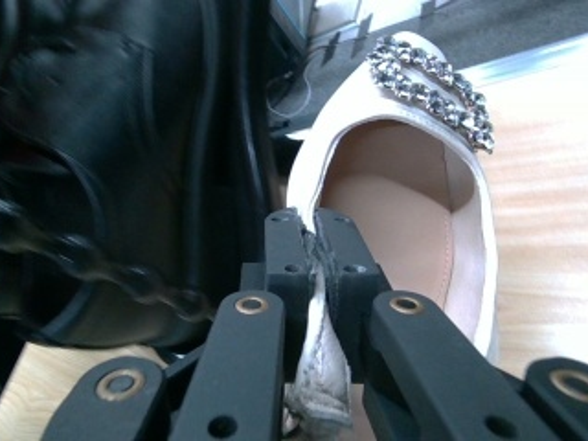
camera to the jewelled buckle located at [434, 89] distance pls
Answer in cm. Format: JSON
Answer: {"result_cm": 14.3}
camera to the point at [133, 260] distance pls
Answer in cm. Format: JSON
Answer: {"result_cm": 17.7}
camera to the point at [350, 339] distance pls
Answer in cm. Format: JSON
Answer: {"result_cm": 8.4}
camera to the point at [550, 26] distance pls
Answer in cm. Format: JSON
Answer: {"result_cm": 110.7}
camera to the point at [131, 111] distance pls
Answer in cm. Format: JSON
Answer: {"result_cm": 19.1}
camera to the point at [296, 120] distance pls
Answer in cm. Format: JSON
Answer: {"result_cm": 155.6}
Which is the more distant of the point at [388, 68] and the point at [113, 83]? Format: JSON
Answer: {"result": "point at [113, 83]"}
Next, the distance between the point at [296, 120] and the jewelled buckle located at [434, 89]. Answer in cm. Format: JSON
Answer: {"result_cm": 145.5}
